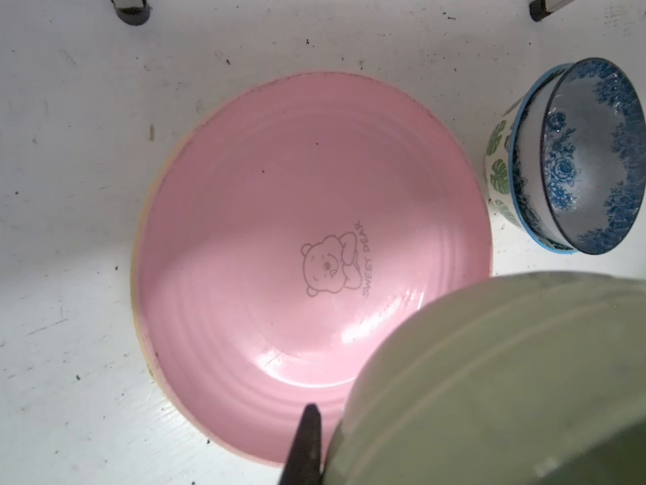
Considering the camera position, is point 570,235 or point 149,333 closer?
point 149,333

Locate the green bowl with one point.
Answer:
[580,400]

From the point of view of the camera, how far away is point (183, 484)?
209 mm

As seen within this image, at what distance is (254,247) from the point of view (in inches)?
7.35

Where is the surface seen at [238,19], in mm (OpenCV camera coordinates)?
(-49, -122, 193)

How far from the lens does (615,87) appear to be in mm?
218

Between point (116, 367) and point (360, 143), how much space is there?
18.0 cm

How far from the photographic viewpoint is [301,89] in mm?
168

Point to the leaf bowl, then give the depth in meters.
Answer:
(498, 163), 0.223 meters

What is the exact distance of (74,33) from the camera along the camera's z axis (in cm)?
16.8

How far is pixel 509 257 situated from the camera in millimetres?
284

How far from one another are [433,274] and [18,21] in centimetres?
25.8

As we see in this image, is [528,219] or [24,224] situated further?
[528,219]

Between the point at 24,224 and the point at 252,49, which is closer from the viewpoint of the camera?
the point at 24,224

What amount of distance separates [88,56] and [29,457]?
7.58 inches

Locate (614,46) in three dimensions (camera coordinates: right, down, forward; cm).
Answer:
(28.9, -18.1, 31.3)

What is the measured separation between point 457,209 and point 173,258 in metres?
0.17

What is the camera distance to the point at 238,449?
0.17 meters

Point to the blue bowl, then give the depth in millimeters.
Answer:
(593, 158), 251 millimeters

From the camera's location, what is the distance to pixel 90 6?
0.17 meters
